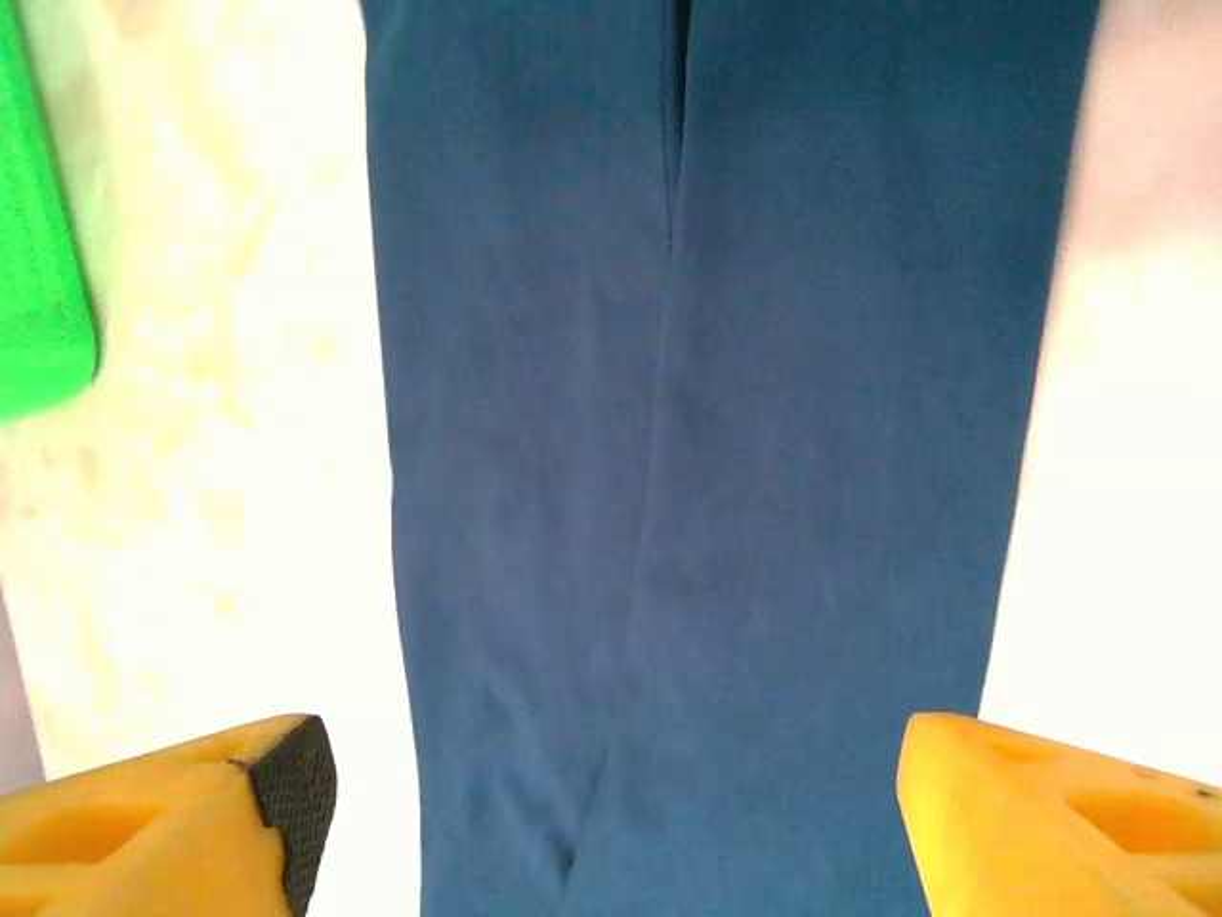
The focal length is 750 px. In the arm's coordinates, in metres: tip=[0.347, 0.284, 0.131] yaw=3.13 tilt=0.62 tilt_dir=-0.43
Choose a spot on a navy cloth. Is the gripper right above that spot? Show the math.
Navy cloth: pixel (715, 253)
Spot straight below the gripper: (867, 522)
Gap right in the picture ~ -0.045 m
Gap up in the picture ~ 0.068 m
Picture right, in the arm's axes = (cos(yaw), sin(yaw)) = (cos(3.13), sin(3.13)) = (-1.000, 0.012)
Picture up, in the arm's axes = (-sin(yaw), cos(yaw)) = (-0.012, -1.000)
Move = gap right * picture right + gap up * picture up = -0.045 * (-1.000, 0.012) + 0.068 * (-0.012, -1.000) = (0.044, -0.069) m
Target = tip + move = (0.347, 0.284) + (0.044, -0.069) = (0.391, 0.215) m
Distance to move = sqrt(0.044**2 + (-0.069)**2) = 0.082 m
Lined up (within 0.02 m)? 0.082 >= 0.02, so no
